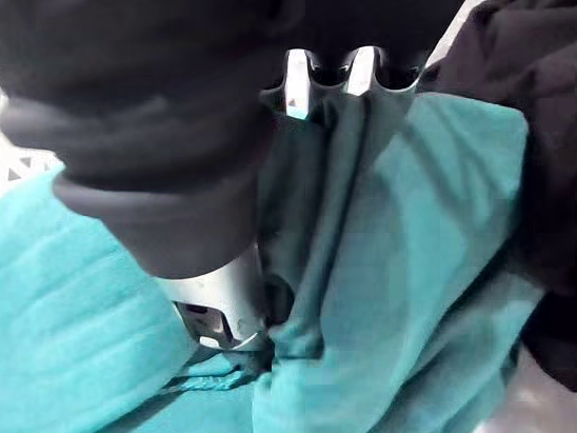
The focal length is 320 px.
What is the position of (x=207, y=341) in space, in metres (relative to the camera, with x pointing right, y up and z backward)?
(-0.021, -0.033, -0.083)

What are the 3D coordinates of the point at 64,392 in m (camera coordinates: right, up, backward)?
(-0.062, -0.049, -0.088)

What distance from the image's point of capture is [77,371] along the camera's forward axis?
8.9cm

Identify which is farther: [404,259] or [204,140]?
[404,259]

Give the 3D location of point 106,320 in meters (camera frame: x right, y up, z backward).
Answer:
(-0.051, -0.029, -0.090)

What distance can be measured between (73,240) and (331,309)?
3.07 inches

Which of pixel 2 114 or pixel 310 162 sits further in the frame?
pixel 310 162

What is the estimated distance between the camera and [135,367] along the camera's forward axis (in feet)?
0.288

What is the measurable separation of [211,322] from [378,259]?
0.044m

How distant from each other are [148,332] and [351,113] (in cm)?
8.2

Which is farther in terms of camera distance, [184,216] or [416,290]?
[416,290]

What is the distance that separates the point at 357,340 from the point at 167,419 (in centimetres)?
5.8

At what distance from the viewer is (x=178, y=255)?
2.43 inches

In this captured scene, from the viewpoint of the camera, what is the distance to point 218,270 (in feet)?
0.214

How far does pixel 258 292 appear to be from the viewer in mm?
78

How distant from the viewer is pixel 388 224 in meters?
0.081

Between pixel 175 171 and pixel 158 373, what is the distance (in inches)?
2.54

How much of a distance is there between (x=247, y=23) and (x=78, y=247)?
8.4cm

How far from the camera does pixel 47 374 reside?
9.0 centimetres

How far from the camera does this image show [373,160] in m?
0.084

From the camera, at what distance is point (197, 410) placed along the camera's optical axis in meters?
0.088
